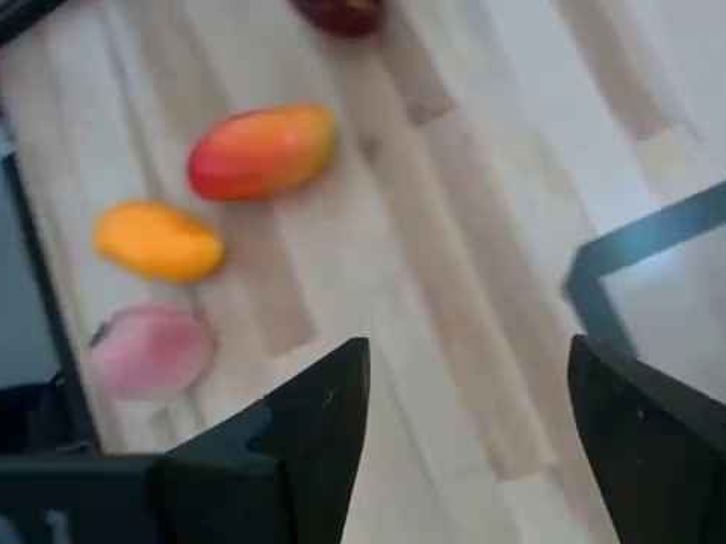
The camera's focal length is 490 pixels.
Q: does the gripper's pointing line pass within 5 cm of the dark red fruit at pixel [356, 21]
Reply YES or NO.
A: NO
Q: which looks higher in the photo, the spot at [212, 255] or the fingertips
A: the spot at [212, 255]
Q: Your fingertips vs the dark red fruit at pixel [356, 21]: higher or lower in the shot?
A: lower
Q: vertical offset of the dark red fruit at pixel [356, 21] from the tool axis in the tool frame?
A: up 10.4 cm
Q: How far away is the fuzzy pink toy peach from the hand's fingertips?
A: 32.1 cm
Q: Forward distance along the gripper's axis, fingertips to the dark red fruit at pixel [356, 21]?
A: 30.6 cm
